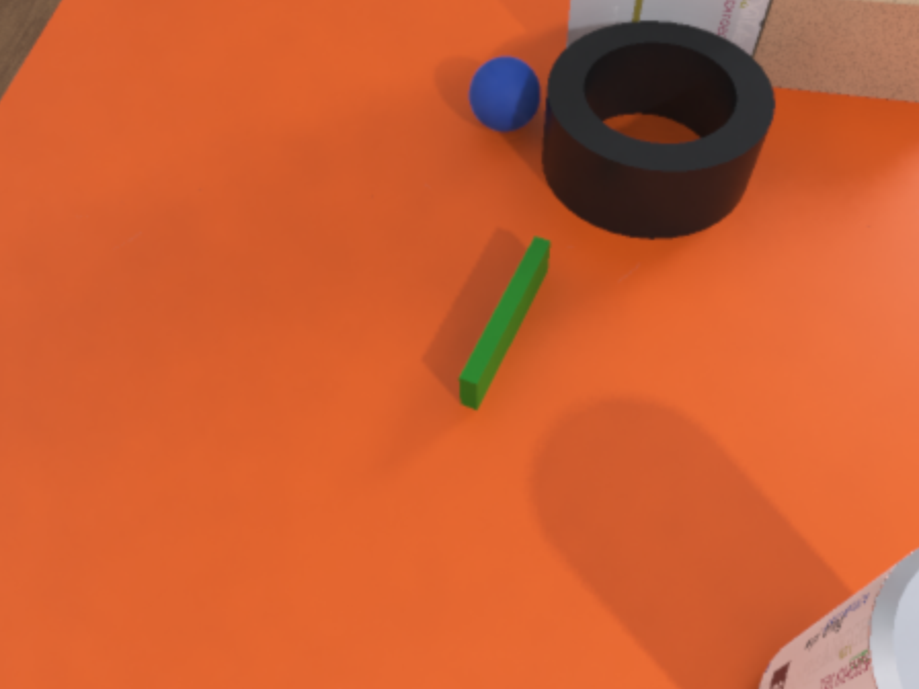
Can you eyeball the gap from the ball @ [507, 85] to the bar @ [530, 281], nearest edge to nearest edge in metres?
about 0.086 meters
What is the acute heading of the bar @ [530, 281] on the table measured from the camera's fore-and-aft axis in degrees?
about 27°
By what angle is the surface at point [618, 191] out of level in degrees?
about 90°
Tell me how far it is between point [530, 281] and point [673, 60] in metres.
about 0.159 meters
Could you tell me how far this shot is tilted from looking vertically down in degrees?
about 33°
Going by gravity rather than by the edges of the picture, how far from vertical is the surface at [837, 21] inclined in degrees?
about 0°
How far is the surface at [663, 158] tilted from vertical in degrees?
about 90°
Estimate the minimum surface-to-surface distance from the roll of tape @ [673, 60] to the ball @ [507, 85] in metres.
about 0.007 meters
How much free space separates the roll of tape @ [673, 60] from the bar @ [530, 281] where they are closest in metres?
about 0.039 meters
